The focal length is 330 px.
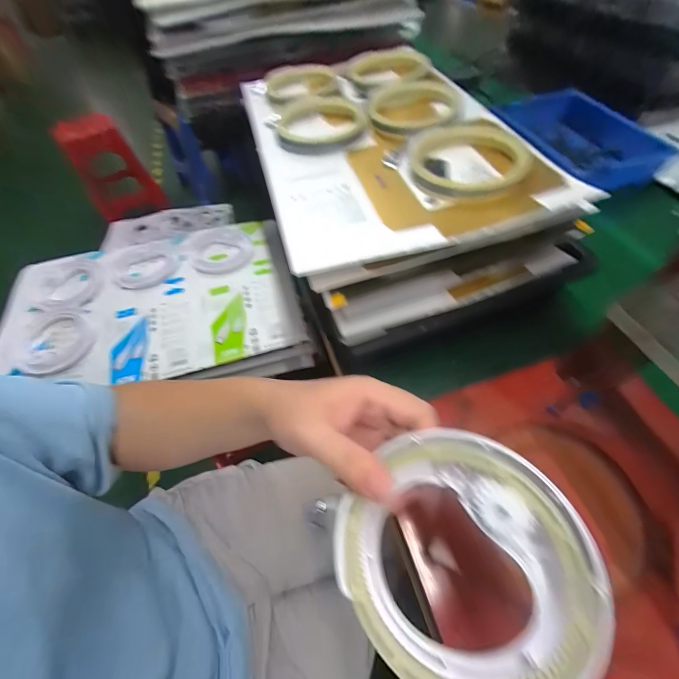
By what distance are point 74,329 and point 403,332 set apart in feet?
1.983

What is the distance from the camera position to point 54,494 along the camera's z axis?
259 mm

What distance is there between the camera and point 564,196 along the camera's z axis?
0.325m

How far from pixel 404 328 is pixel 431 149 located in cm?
21.3

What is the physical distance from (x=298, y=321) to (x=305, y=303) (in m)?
0.038

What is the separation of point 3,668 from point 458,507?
0.318 m

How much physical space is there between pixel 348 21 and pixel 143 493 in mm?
943

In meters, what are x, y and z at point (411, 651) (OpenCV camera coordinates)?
(0.039, 0.169, 0.177)

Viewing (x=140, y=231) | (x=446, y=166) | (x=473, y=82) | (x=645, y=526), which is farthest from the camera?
(x=140, y=231)

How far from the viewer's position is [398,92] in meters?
0.471

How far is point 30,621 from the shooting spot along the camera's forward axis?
211 millimetres

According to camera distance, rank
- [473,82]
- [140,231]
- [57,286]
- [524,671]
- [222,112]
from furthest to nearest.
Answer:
[140,231]
[473,82]
[222,112]
[57,286]
[524,671]

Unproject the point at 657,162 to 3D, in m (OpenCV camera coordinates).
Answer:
(0.580, -0.322, 0.595)

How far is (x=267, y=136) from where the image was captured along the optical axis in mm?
469

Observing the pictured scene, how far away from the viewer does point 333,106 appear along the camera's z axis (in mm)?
468

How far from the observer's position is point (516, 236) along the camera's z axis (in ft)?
1.101

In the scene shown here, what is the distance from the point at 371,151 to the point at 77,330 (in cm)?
59.9

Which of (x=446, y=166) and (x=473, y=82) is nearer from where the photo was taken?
(x=446, y=166)

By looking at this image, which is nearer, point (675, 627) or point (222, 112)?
point (675, 627)

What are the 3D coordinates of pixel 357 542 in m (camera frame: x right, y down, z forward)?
(0.011, 0.125, 0.201)

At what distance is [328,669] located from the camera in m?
0.392

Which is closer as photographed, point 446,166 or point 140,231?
point 446,166

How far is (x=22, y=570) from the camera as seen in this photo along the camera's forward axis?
218 mm
